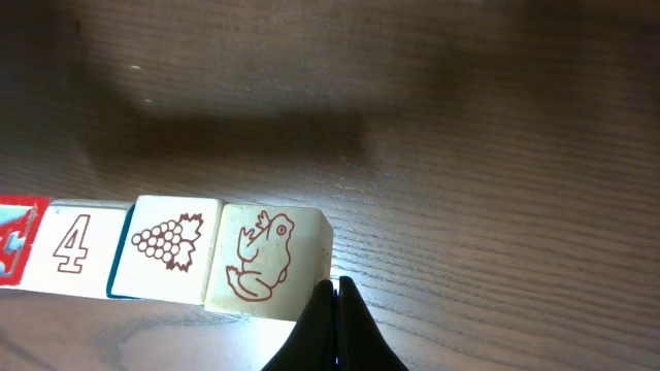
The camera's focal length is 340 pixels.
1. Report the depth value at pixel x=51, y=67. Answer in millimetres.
approx. 177 millimetres
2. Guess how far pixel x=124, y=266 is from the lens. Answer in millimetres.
approx. 96 millimetres
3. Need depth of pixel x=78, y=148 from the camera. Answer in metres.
approx. 0.182 metres
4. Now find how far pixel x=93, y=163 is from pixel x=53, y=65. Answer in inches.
approx. 2.2 inches
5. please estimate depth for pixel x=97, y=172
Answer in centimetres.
approx. 18.3 centimetres
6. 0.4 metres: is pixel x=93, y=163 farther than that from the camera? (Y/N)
N
